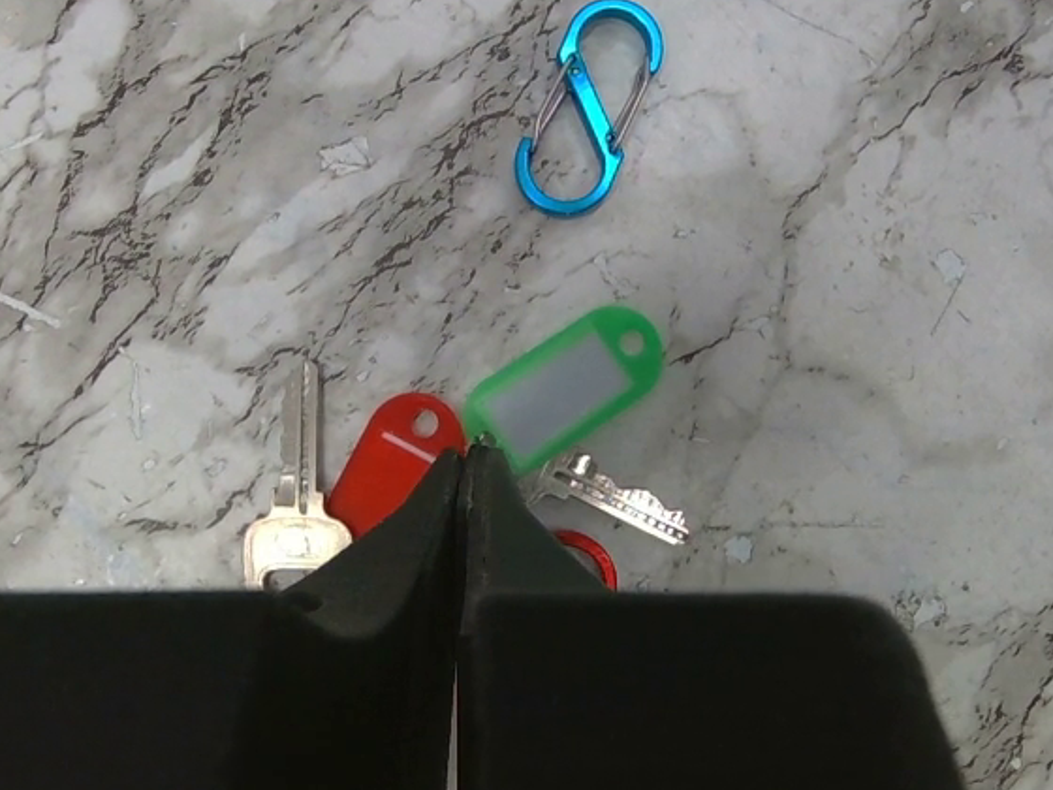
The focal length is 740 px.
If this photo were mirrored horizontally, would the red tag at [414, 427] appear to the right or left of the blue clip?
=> right
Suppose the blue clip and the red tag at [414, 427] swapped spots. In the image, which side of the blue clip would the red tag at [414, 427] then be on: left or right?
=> right
